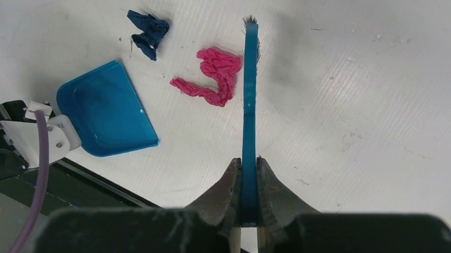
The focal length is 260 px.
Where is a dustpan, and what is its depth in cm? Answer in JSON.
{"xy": [104, 109], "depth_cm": 37.9}
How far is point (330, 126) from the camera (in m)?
0.318
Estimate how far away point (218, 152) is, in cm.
36.5
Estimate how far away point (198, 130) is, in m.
0.359
